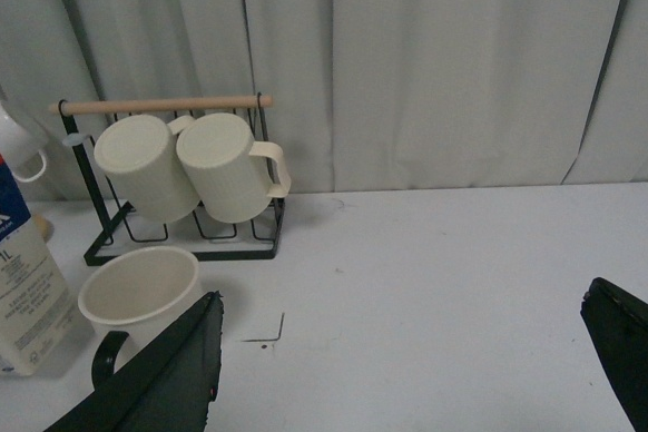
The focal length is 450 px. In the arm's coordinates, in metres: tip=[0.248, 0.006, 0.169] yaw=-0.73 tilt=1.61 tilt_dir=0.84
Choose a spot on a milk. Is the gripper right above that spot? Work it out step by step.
Milk: pixel (20, 280)
Where the gripper would land: below the picture
Offset right in the picture ≈ -0.263 m
Offset up in the picture ≈ 0.187 m
Picture right, in the arm's axes = (cos(yaw), sin(yaw)) = (cos(-0.73), sin(-0.73)) = (0.745, -0.667)
Picture up, in the arm's axes = (-sin(yaw), cos(yaw)) = (0.667, 0.745)
Move = offset right · picture right + offset up · picture up = -0.263 · (0.745, -0.667) + 0.187 · (0.667, 0.745) = (-0.071, 0.315) m
Goal = tip + move = (0.248, 0.006) + (-0.071, 0.315) = (0.177, 0.321) m
Distance to move = √((-0.071)² + 0.315²) = 0.323 m
Lined up (within 0.02 m)? 0.323 ≥ 0.02, so no
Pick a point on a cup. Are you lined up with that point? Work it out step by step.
Cup: pixel (138, 288)
Where the gripper would land: below the picture
Offset right in the picture ≈ -0.207 m
Offset up in the picture ≈ 0.239 m
Picture right, in the arm's axes = (cos(yaw), sin(yaw)) = (cos(-0.73), sin(-0.73)) = (0.745, -0.667)
Picture up, in the arm's axes = (-sin(yaw), cos(yaw)) = (0.667, 0.745)
Move = offset right · picture right + offset up · picture up = -0.207 · (0.745, -0.667) + 0.239 · (0.667, 0.745) = (0.005, 0.316) m
Goal = tip + move = (0.248, 0.006) + (0.005, 0.316) = (0.253, 0.322) m
Distance to move = √(0.005² + 0.316²) = 0.316 m
Lined up (within 0.02 m)? 0.316 ≥ 0.02, so no
